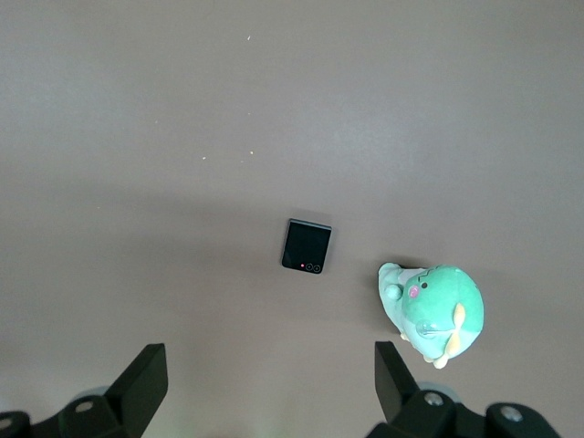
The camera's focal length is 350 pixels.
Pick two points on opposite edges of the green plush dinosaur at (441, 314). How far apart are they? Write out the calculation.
Real size ≈ 14.1 cm
Endpoints: (406, 268), (468, 349)
Size in the image = √((468 - 406)² + (349 - 268)²) = 102 px
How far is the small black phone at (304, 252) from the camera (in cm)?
58.6
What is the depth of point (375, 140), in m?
0.58
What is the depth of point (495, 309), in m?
0.61
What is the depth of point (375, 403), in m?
0.64
